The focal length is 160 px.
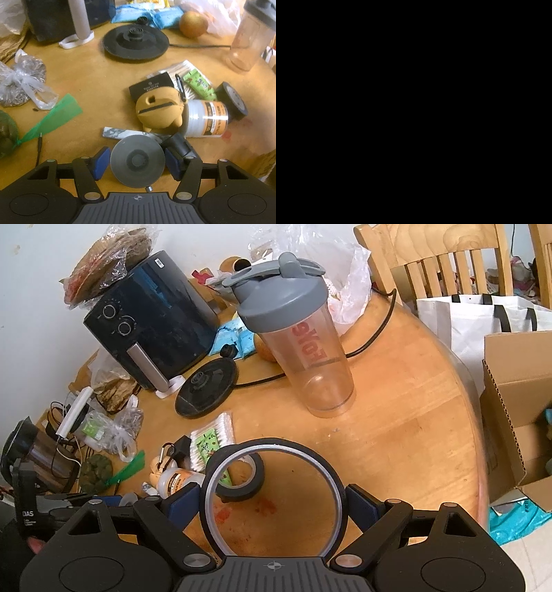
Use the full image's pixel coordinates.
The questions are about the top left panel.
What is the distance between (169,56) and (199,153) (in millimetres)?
199

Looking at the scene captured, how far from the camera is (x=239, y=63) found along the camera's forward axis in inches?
10.80

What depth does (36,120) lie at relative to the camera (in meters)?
0.215

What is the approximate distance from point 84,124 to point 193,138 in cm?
16.0

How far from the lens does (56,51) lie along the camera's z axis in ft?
1.002

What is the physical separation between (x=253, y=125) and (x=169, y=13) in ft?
1.089

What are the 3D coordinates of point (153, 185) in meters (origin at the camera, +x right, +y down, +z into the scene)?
(0.019, 0.091, 0.175)

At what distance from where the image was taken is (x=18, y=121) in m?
0.212

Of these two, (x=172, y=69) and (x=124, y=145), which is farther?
(x=172, y=69)

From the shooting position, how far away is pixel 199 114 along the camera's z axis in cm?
17.5

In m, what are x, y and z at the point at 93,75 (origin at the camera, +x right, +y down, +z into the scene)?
(-0.080, -0.066, 0.264)

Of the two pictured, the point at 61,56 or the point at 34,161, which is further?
the point at 61,56

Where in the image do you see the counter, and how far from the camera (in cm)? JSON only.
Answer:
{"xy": [89, 84], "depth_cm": 25.3}

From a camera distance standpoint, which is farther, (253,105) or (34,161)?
(253,105)

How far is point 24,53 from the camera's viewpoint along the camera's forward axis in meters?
0.305

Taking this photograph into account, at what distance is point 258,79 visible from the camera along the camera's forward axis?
0.936ft

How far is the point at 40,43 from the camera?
0.330 metres

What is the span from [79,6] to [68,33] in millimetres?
99
